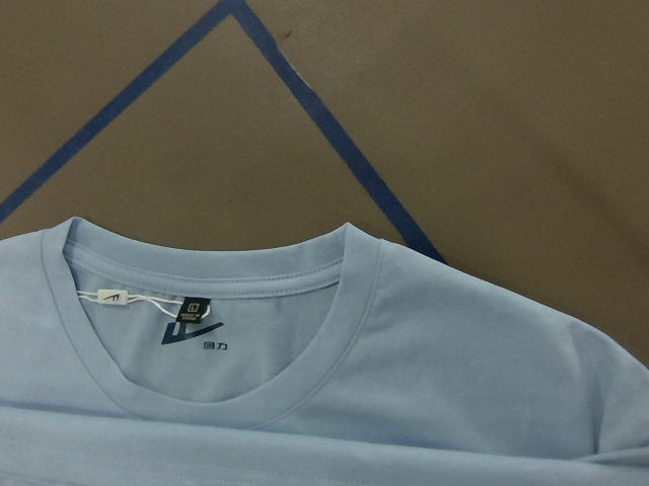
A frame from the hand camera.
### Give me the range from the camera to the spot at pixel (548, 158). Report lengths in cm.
21.8 cm or so.

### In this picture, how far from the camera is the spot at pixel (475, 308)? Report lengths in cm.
The camera is 21.8 cm from the spot at pixel (475, 308).

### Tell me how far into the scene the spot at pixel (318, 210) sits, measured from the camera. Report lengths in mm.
It's 240 mm away.

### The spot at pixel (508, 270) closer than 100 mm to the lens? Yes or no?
no

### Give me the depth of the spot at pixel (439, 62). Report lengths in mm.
Roughly 231 mm from the viewpoint.

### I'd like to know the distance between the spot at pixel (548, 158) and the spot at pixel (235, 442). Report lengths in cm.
About 20.8 cm apart.

